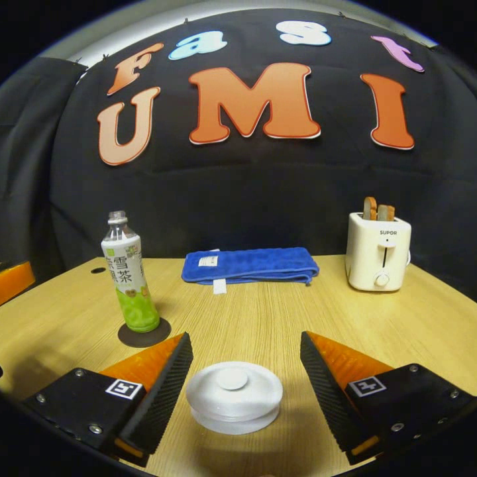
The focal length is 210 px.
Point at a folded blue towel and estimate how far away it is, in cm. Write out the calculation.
Position in the image: (249, 265)
Edges: (183, 266), (317, 265)
Size in pixels = sqrt((317 - 183)^2 + (266 - 265)^2) = 134 px
Real size ≈ 38.5 cm
Depth = focal length * real size / size in pixels = 210 * 38.5 / 134 = 60.3 cm
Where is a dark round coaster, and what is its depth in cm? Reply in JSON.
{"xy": [144, 338], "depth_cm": 29.6}
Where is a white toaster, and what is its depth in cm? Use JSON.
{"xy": [379, 252], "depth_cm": 37.6}
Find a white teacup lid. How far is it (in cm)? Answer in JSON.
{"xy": [234, 392], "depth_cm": 13.6}
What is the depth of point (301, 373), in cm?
21.3
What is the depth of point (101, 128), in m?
0.583
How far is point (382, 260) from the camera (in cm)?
37.6
